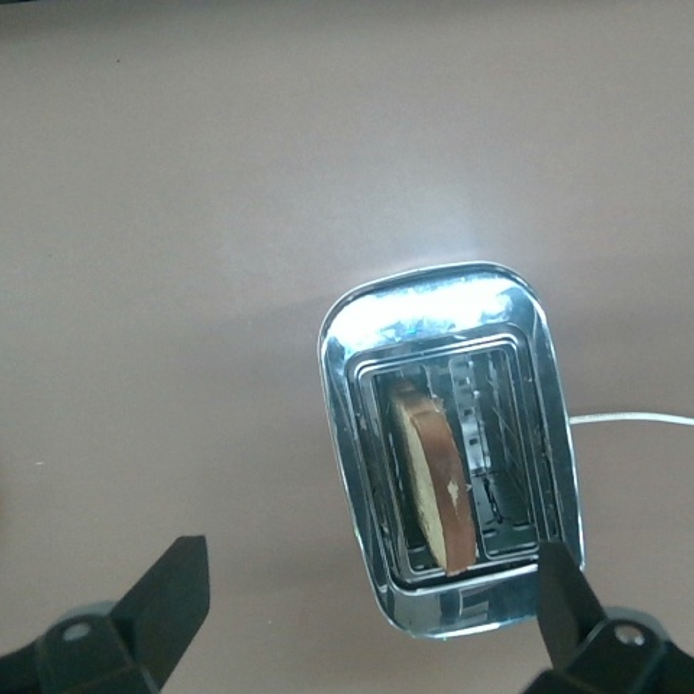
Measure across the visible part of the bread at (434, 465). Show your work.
Actual size ≈ 11.2 cm
Endpoints: (419, 392), (458, 572)
Apparent size = √((458 − 419)² + (572 − 392)²) = 184 px
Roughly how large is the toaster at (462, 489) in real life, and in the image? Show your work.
Actual size ≈ 24.7 cm
Endpoints: (417, 271), (492, 628)
Apparent size = √((492 − 417)² + (628 − 271)²) = 365 px
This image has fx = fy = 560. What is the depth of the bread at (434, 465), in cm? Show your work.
Distance = focal length × actual size ÷ apparent size = 560 × 11.2 ÷ 184 = 34.1 cm
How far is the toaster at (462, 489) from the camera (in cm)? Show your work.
Distance = focal length × actual size ÷ apparent size = 560 × 24.7 ÷ 365 = 37.9 cm
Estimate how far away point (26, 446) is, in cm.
54.6
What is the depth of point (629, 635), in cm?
10.3
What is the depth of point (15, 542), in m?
0.557
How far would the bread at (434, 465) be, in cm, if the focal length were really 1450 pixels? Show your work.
Distance = focal length × actual size ÷ apparent size = 1450 × 11.2 ÷ 184 = 88.3 cm
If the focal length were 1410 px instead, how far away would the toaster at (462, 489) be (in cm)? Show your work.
Distance = focal length × actual size ÷ apparent size = 1410 × 24.7 ÷ 365 = 95.4 cm
